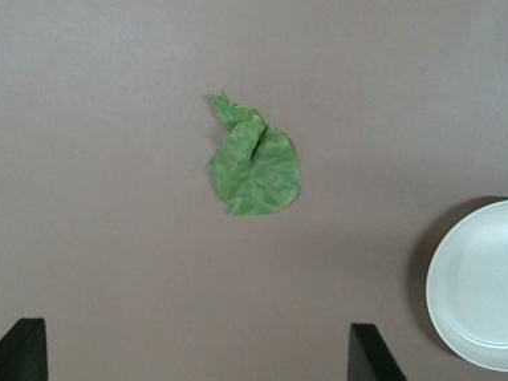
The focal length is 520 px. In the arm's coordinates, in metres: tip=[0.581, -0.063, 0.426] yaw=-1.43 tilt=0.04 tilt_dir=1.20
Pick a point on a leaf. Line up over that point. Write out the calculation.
Leaf: pixel (255, 167)
Spot straight below the gripper: (236, 184)
Error right in the picture ≈ 0.022 m
Error up in the picture ≈ 0.018 m
Picture right, in the arm's axes = (cos(yaw), sin(yaw)) = (cos(-1.43), sin(-1.43)) = (0.140, -0.990)
Picture up, in the arm's axes = (-sin(yaw), cos(yaw)) = (0.990, 0.140)
Move = error right · picture right + error up · picture up = 0.022 · (0.140, -0.990) + 0.018 · (0.990, 0.140) = (0.021, -0.019) m
New position = tip + move = (0.581, -0.063) + (0.021, -0.019) = (0.602, -0.082) m
Distance to move = √(0.021² + (-0.019)²) = 0.028 m
Lined up already (within 0.02 m)? 0.028 ≥ 0.02, so no
